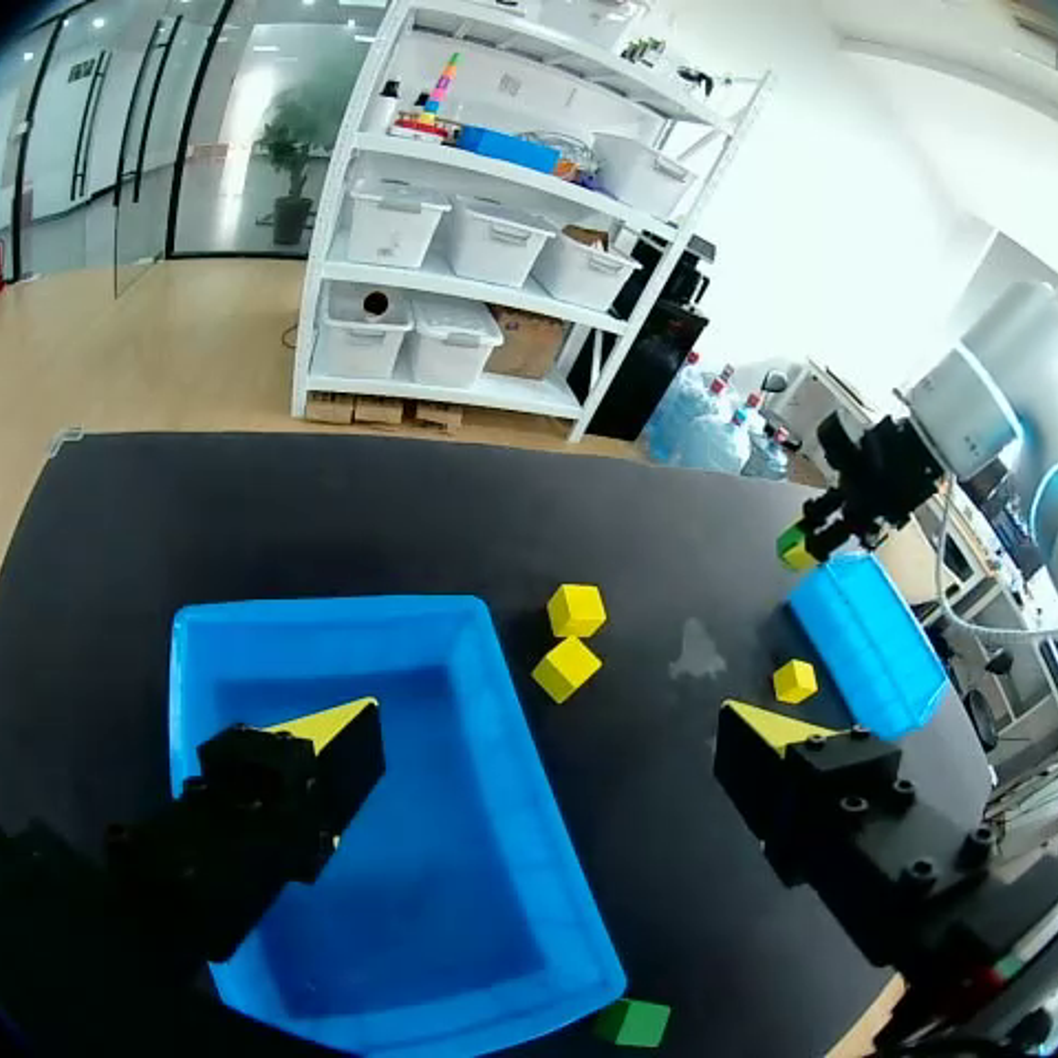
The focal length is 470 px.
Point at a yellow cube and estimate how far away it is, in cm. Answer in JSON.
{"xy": [567, 662], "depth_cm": 30.0}
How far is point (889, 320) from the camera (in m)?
2.545
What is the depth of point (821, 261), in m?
2.131
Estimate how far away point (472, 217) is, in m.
1.101
